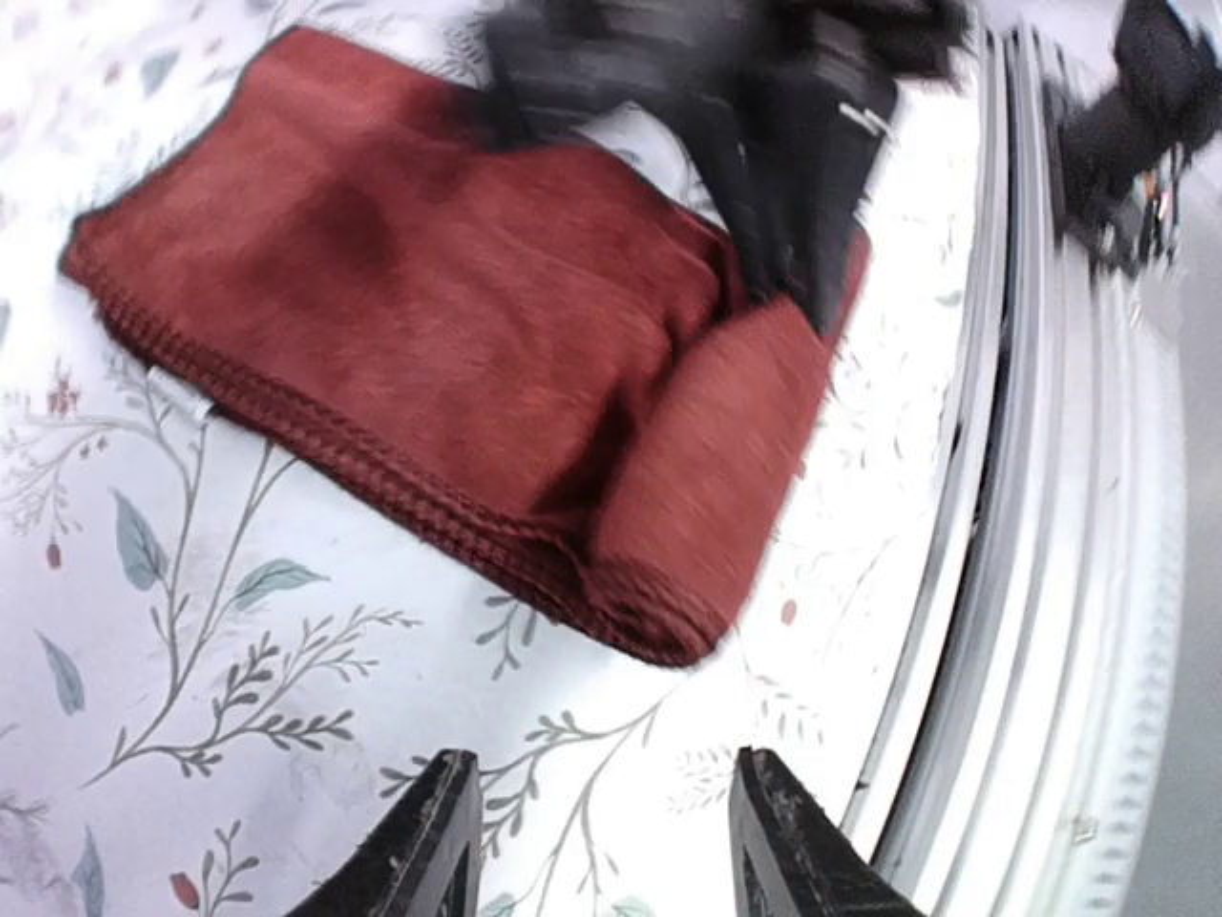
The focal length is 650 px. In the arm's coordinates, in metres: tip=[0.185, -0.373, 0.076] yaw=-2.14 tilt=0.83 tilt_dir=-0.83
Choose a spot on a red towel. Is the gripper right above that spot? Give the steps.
Red towel: at (510, 344)
Where the gripper would land: (535, 739)
Error right in the image ≈ -0.012 m
Error up in the image ≈ 0.105 m
Image right, in the arm's axes = (cos(yaw), sin(yaw)) = (cos(-2.14), sin(-2.14)) = (-0.539, -0.842)
Image up, in the arm's axes = (-sin(yaw), cos(yaw)) = (0.842, -0.539)
Move = error right · image right + error up · image up = -0.012 · (-0.539, -0.842) + 0.105 · (0.842, -0.539) = (0.095, -0.046) m
Goal = tip + move = (0.185, -0.373) + (0.095, -0.046) = (0.280, -0.419) m
Length of the move = √(0.095² + (-0.046)²) = 0.106 m
Lined up (within 0.02 m)? 0.106 ≥ 0.02, so no
